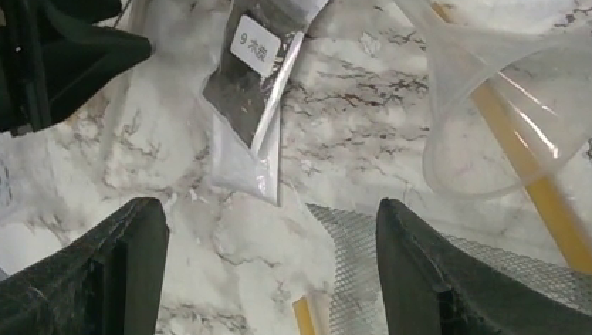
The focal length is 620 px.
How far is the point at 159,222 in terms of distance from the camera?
0.466 ft

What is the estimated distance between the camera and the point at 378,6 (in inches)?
9.90

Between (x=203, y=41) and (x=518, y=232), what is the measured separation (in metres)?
0.202

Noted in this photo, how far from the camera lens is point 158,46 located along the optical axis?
378 mm

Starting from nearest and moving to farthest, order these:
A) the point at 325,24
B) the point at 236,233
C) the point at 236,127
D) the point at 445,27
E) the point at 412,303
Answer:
the point at 412,303 → the point at 445,27 → the point at 325,24 → the point at 236,127 → the point at 236,233

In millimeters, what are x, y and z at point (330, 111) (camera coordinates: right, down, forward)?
(15, -26, 279)

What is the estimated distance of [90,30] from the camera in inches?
12.69

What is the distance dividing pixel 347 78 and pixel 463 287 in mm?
189

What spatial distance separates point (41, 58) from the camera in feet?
1.006

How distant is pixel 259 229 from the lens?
329 mm

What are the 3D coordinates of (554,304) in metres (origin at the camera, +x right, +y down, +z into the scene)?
(0.035, 0.018, 0.084)

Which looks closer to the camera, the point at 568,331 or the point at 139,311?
the point at 568,331

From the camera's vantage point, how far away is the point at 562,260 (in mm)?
210

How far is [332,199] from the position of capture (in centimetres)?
28.6

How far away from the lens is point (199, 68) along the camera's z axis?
0.349m

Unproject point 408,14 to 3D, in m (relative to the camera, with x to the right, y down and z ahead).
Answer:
(0.042, -0.057, 0.229)

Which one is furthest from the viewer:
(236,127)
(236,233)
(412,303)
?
(236,233)

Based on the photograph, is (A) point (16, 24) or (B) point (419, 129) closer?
(B) point (419, 129)

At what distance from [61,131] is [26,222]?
137mm

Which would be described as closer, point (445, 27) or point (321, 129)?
point (445, 27)

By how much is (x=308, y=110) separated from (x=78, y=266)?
7.81 inches

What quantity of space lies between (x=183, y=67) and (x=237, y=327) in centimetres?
15.3

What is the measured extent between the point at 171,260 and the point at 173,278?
0.012m
